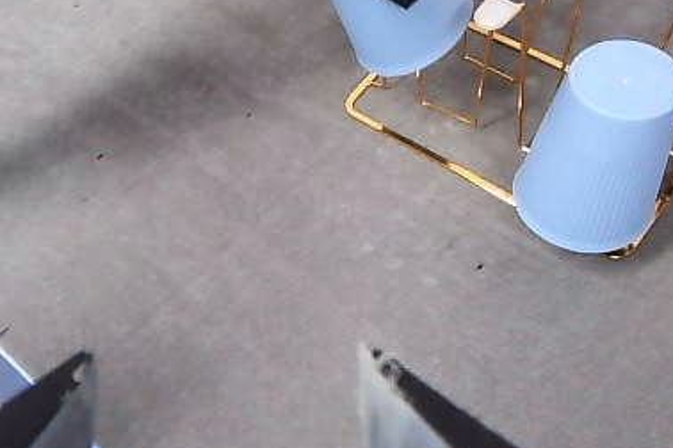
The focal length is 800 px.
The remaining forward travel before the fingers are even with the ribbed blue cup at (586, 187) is 31.7 cm.
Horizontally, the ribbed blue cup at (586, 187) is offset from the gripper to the right.
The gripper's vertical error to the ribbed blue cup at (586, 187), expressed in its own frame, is 7.5 cm down.
